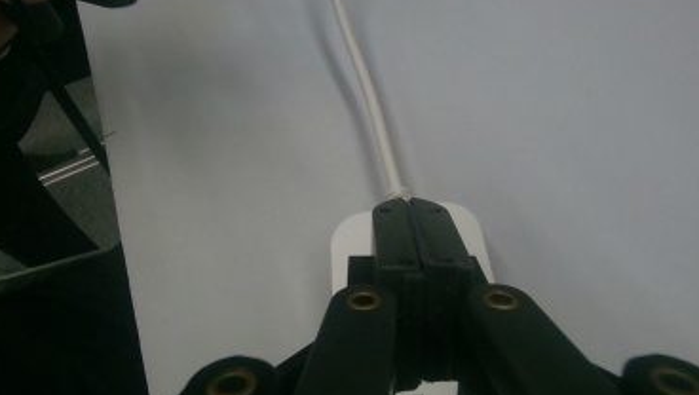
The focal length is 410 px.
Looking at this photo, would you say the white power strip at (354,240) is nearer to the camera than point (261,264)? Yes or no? Yes
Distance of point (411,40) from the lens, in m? 0.305m
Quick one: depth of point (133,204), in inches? 10.1in
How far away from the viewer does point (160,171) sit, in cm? 26.7cm
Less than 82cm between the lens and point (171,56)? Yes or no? Yes
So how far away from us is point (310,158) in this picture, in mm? 257mm
